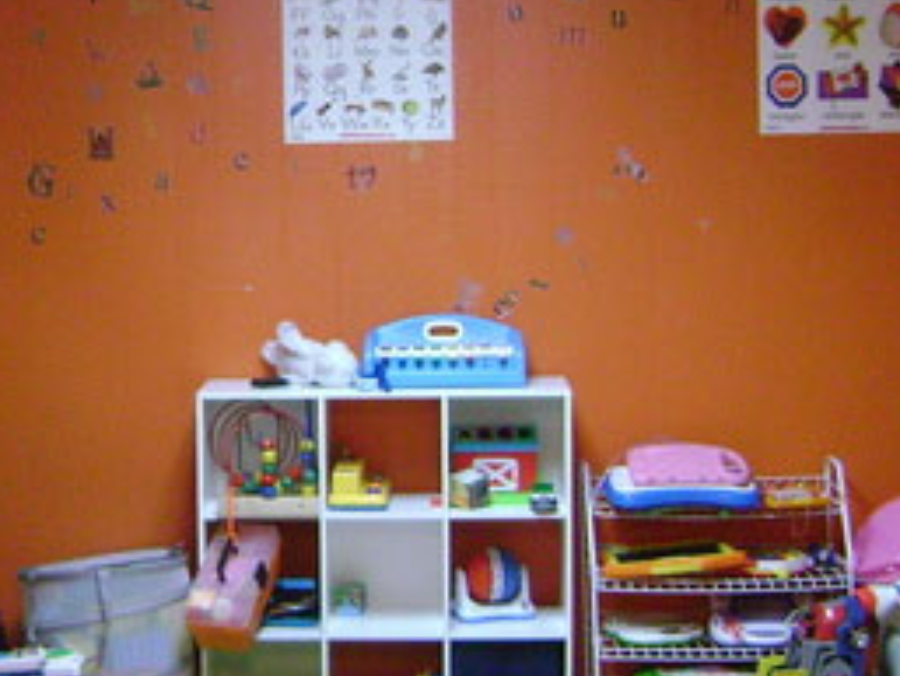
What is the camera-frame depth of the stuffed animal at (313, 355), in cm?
408.6
